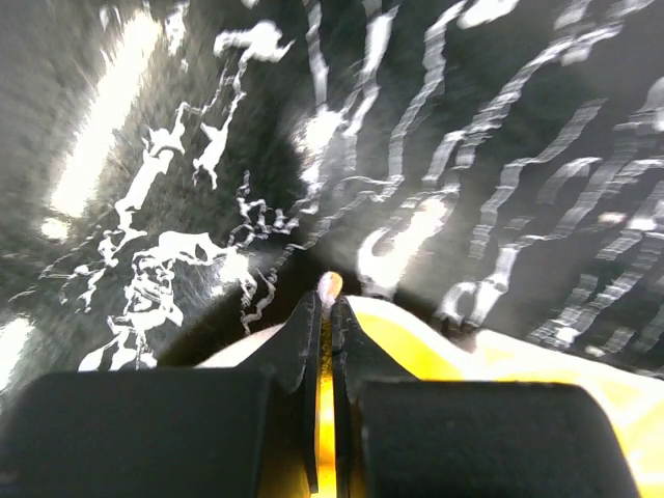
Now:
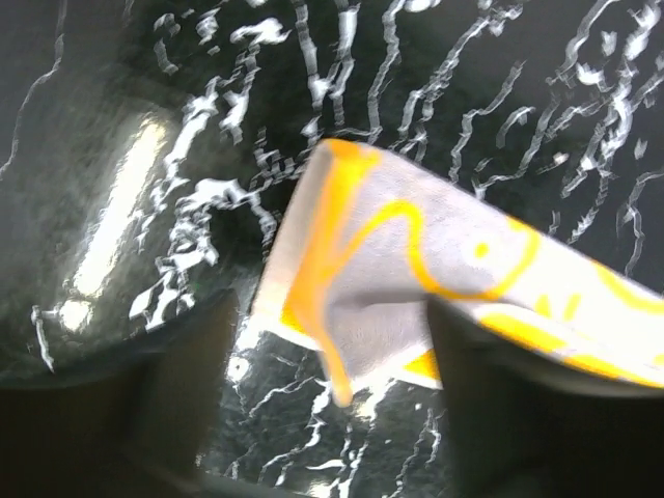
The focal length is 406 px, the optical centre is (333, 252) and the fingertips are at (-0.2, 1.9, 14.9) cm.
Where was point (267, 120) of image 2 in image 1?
[252, 163]
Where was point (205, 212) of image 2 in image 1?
[169, 269]
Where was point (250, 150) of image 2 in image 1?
[228, 199]
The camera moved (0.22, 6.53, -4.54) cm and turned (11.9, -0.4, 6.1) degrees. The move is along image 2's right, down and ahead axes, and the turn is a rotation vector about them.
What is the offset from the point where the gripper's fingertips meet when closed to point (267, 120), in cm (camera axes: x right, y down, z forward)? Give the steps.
Match in image 1: (252, 163)
Lens distortion: small
With the camera's turn undone = (252, 163) rotated by (-11.9, 0.4, -6.1) degrees = (252, 257)
Shift in y = 257 - 120 = 137 px
Pixels from centre = 257 - 252 = 5 px
Depth = (focal length * move down - pixels from centre * move ahead) / shift = (406 * 6.53 - 5 * (-4.54)) / 137 = (2651.18 - (-22.7)) / 137 = 2673.88 / 137 = 19.5 cm
Right of the camera = (x - centre x) * depth / focal length = (267 - 333) * 19.5 / 406 = -3.2 cm
Down from the camera = (y - centre y) * depth / focal length = (120 - 252) * 19.5 / 406 = -6.3 cm
From the fingertips = (right, down, depth) - fingertips = (-3.2, -6.3, 19.5) - (-0.2, 1.9, 14.9) = (-3.0, -8.2, 4.6) cm
Between the fingers? no
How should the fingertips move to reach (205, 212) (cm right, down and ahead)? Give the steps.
Match in image 1: (169, 269)
Lens distortion: small
With the camera's turn undone = (169, 269) rotated by (-11.9, 0.4, -6.1) degrees = (174, 373)
Shift in y = 373 - 212 = 161 px
Pixels from centre = 373 - 252 = 121 px
Depth = (focal length * move down - pixels from centre * move ahead) / shift = (406 * 6.53 - 121 * (-4.54)) / 161 = (2651.18 - (-549.34)) / 161 = 3200.52 / 161 = 19.9 cm
Right of the camera = (x - centre x) * depth / focal length = (205 - 333) * 19.9 / 406 = -6.3 cm
Down from the camera = (y - centre y) * depth / focal length = (212 - 252) * 19.9 / 406 = -2.0 cm
From the fingertips = (right, down, depth) - fingertips = (-6.3, -2.0, 19.9) - (-0.2, 1.9, 14.9) = (-6.1, -3.9, 5.0) cm
Between the fingers? no
